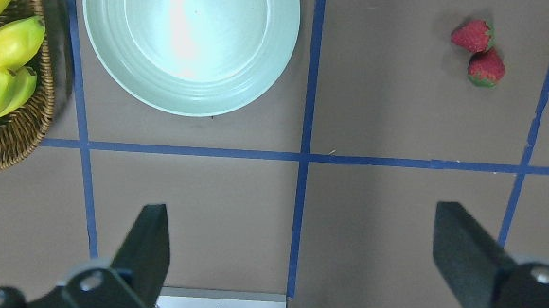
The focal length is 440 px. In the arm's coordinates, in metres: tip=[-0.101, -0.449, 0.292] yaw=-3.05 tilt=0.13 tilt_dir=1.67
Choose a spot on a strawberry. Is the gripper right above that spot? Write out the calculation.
Strawberry: pixel (474, 37)
Going straight down, the gripper lands at: (286, 51)
Offset right in the picture ≈ 0.172 m
Offset up in the picture ≈ 0.011 m
Picture right, in the arm's axes = (cos(yaw), sin(yaw)) = (cos(-3.05), sin(-3.05)) = (-0.996, -0.091)
Picture up, in the arm's axes = (-sin(yaw), cos(yaw)) = (0.091, -0.996)
Move = offset right · picture right + offset up · picture up = 0.172 · (-0.996, -0.091) + 0.011 · (0.091, -0.996) = (-0.170, -0.027) m
Target = tip + move = (-0.101, -0.449) + (-0.170, -0.027) = (-0.271, -0.476) m
Distance to move = √((-0.170)² + (-0.027)²) = 0.172 m
Lined up (within 0.02 m)? 0.172 ≥ 0.02, so no
